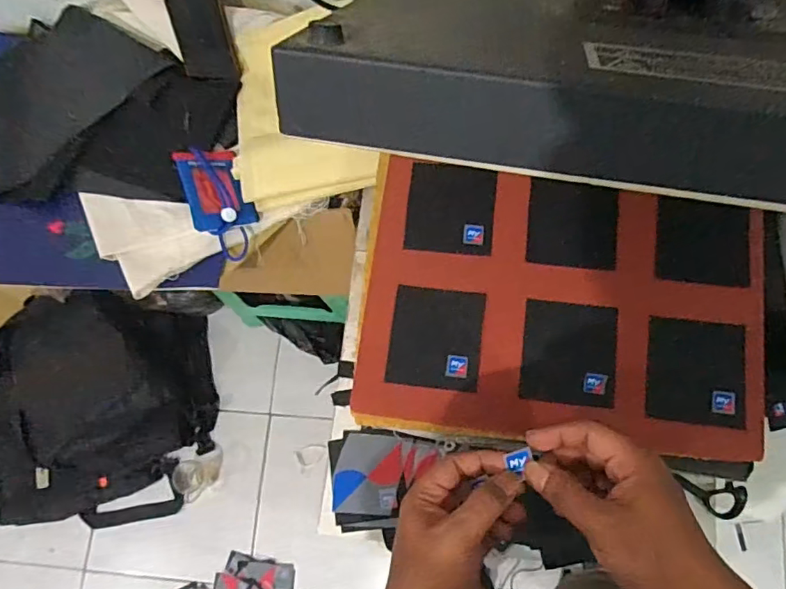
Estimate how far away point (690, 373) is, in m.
0.493
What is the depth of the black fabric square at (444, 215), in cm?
53.0
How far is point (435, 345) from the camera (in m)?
0.510
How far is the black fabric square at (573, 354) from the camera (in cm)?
50.3
